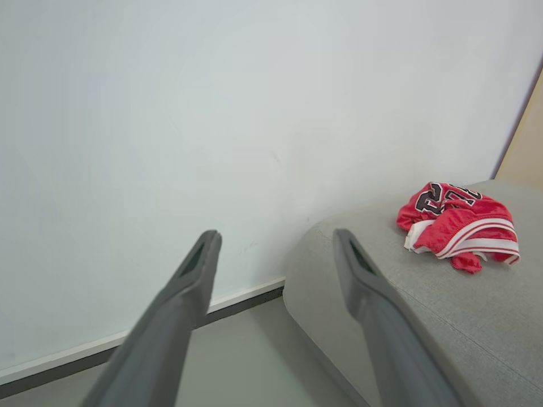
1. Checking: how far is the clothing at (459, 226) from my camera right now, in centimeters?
45.7 cm
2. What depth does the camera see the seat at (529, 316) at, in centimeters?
36.9 cm
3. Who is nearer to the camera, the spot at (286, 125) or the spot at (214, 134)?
The spot at (214, 134)
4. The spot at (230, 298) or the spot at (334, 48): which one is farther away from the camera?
The spot at (230, 298)
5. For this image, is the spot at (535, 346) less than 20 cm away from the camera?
No
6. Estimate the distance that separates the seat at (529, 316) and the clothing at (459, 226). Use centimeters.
15.7 cm
